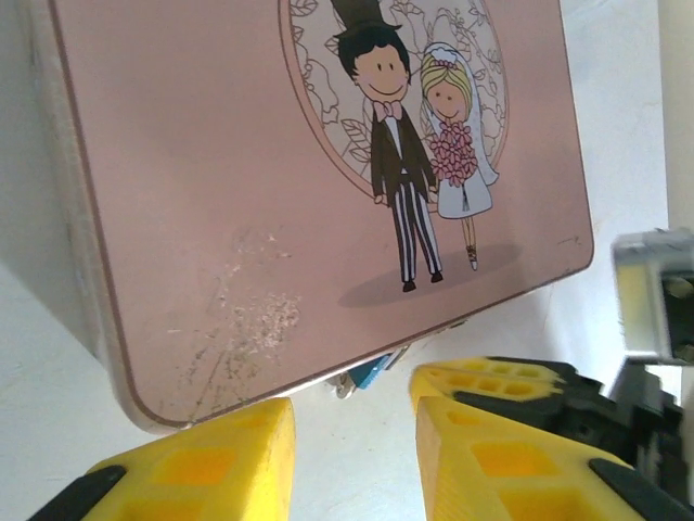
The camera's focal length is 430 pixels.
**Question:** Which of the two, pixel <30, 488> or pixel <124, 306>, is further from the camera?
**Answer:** Pixel <30, 488>

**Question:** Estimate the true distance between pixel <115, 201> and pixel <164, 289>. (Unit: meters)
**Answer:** 0.024 meters

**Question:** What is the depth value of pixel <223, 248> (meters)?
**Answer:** 0.116 meters

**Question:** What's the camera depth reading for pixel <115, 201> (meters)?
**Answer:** 0.100 meters

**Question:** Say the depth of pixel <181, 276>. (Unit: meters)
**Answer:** 0.108 meters

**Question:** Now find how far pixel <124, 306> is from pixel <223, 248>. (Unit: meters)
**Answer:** 0.029 meters

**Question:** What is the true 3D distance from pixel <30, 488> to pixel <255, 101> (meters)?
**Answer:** 0.161 meters

